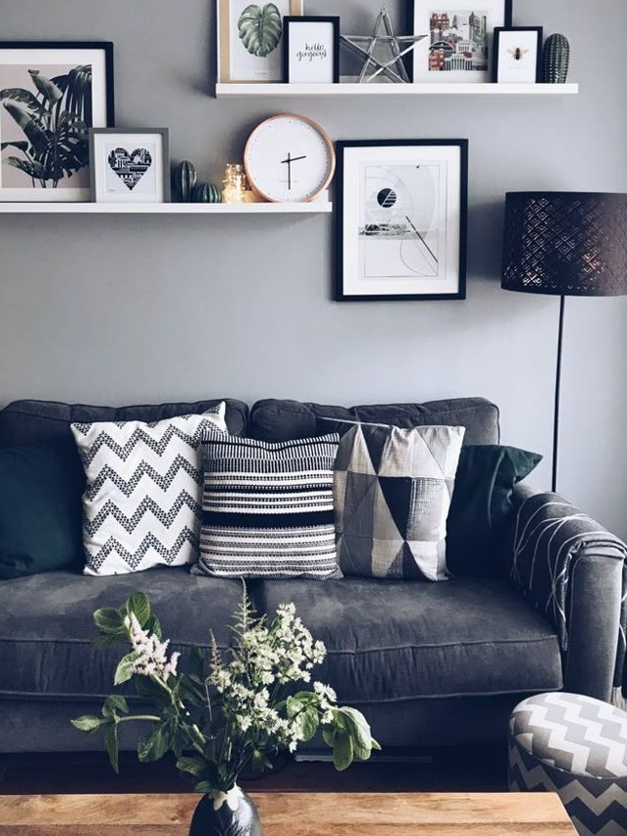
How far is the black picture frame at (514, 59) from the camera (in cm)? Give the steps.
Endpoints: (517, 27), (517, 84)
Physical size ~ 19.4 cm
Size in pixels = 84 - 27 = 57 px
Focal length ~ 930 px
Distance from the camera = focal length * physical size / size in pixels = 930 * 19.4 / 57 = 316.5 cm
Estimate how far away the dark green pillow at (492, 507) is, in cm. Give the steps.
Endpoints: (503, 445), (476, 577)
Physical size ~ 40.0 cm
Size in pixels = sqrt((503 - 476)**2 + (577 - 445)**2) = 135 px
Distance from the camera = focal length * physical size / size in pixels = 930 * 40.0 / 135 = 275.6 cm
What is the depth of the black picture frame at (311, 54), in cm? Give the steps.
Endpoints: (311, 15), (311, 84)
Physical size ~ 23.0 cm
Size in pixels = 84 - 15 = 69 px
Distance from the camera = focal length * physical size / size in pixels = 930 * 23.0 / 69 = 310.0 cm
